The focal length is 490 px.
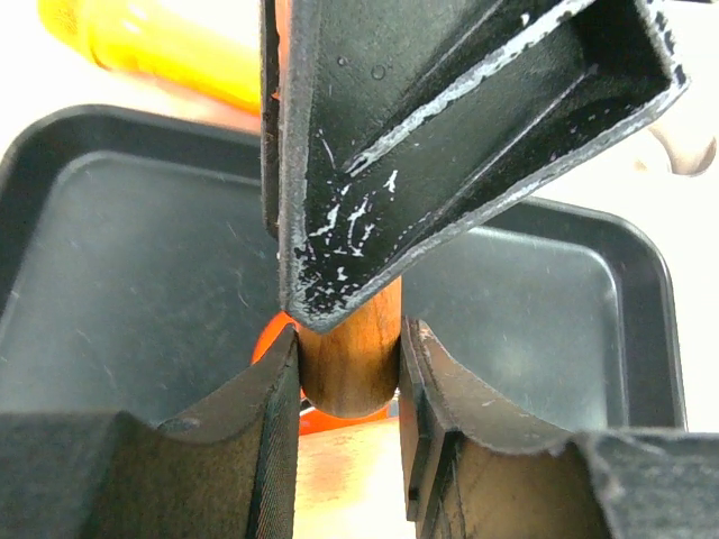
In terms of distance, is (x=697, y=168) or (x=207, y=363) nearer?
(x=207, y=363)

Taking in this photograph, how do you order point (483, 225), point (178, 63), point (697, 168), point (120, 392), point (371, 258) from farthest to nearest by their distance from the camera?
point (697, 168) > point (483, 225) > point (178, 63) > point (120, 392) > point (371, 258)

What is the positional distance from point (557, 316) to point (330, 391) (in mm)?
188

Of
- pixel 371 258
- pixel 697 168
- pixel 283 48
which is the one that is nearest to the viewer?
pixel 283 48

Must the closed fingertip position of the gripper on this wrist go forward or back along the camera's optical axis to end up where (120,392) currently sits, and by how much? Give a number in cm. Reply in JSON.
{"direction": "forward", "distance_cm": 6.9}

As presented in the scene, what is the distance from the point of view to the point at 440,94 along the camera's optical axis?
0.078 meters

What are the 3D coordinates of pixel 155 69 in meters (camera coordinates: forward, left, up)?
(0.252, 0.107, 0.105)

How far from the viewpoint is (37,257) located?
0.230m

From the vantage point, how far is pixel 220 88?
0.253 meters

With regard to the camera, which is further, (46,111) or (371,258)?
(46,111)

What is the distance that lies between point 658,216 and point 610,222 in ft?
0.204

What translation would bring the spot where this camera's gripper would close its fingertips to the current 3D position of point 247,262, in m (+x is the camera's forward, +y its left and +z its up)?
(0.100, 0.057, 0.023)

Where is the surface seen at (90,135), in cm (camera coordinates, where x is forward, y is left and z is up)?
(24.3, 13.6, 6.8)

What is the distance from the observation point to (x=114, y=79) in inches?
10.62

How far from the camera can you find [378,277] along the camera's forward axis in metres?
0.100

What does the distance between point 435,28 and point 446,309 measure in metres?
0.195

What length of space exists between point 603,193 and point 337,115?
0.908 ft

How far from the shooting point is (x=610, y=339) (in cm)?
27.4

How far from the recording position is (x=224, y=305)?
240 millimetres

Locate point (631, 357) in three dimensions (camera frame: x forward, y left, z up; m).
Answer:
(0.268, -0.151, -0.049)

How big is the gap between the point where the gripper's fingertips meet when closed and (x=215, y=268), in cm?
12.2

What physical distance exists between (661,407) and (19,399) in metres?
0.306

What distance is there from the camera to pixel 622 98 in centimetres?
8.0

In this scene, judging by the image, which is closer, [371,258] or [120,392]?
[371,258]

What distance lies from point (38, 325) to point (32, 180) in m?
0.070

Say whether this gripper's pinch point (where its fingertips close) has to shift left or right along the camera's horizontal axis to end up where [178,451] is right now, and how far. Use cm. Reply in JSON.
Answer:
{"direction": "left", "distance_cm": 1.6}

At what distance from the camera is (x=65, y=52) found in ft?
0.886
